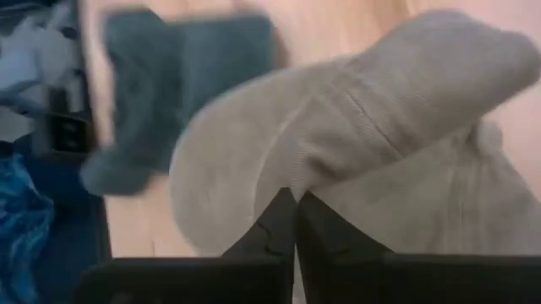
> Checking: how far is the spot at 181,22 from the spot at 103,86 (m)? Just the number.
0.126
> Work out how much farther the spot at 181,22 lies from the camera than the spot at 361,29 does. Use m. Just the number.
0.055
> From where this photo was taken, how far away is the spot at 103,86 (m)? Just the number.
0.328
> Measure the straight-line distance from the spot at 301,13 to the spot at 130,29. Use m. Just the number.
0.159
> Is the spot at 510,160 nearer the camera than the spot at 130,29 is?
Yes.
> Kindly provide the distance between the spot at 51,127 and the spot at 361,29. Use m. Just the number.
0.311
> Find the distance between the spot at 301,13 and the camera. Use m. Just the number.
0.256
